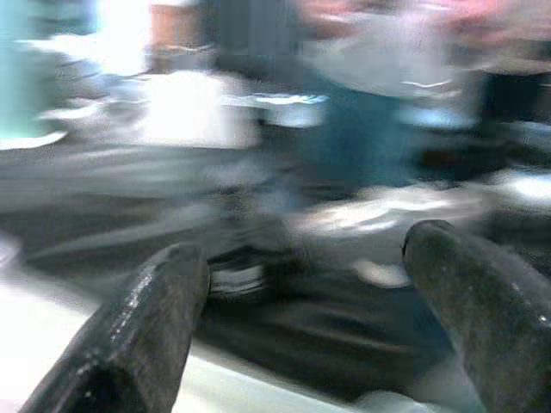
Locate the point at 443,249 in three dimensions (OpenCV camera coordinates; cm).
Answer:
(4.0, 1.0, 8.5)

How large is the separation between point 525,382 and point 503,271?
0.78 inches

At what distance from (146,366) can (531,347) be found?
0.067 meters

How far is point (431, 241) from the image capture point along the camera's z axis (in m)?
0.091

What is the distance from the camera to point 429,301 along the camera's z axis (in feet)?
0.301

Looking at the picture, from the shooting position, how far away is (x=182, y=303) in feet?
0.257

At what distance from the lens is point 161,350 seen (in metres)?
0.067

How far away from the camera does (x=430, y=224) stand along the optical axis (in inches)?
3.87

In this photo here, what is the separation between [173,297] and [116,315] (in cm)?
1.3

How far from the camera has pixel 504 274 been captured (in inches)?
2.68

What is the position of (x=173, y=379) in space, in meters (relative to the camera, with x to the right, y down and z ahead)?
(-0.022, 0.036, 0.073)

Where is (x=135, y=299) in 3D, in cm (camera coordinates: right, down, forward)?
(-2.7, 1.8, 6.7)

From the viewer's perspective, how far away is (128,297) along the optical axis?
0.221 feet

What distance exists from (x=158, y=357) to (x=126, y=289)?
1.5cm

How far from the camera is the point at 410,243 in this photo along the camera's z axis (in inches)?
3.98

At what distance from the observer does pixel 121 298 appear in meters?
0.067
